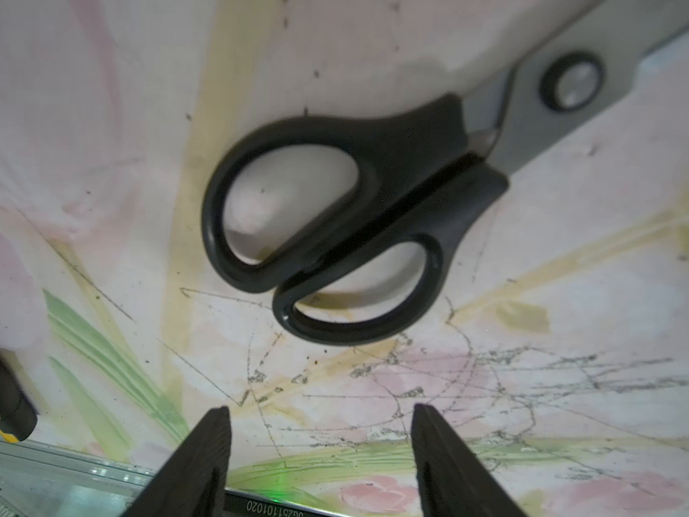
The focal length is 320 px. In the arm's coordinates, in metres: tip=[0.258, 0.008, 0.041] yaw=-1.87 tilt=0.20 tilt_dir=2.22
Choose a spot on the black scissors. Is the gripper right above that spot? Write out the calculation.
Black scissors: at (435, 159)
Where the gripper would land: (330, 338)
Offset right in the picture ≈ 0.023 m
Offset up in the picture ≈ 0.070 m
Picture right, in the arm's axes = (cos(yaw), sin(yaw)) = (cos(-1.87), sin(-1.87)) = (-0.295, -0.956)
Picture up, in the arm's axes = (-sin(yaw), cos(yaw)) = (0.956, -0.295)
Move = offset right * picture right + offset up * picture up = 0.023 * (-0.295, -0.956) + 0.070 * (0.956, -0.295) = (0.060, -0.043) m
Goal = tip + move = (0.258, 0.008) + (0.060, -0.043) = (0.318, -0.035) m
Distance to move = sqrt(0.060^2 + (-0.043)^2) = 0.074 m
Lined up (within 0.02 m)? 0.074 >= 0.02, so no
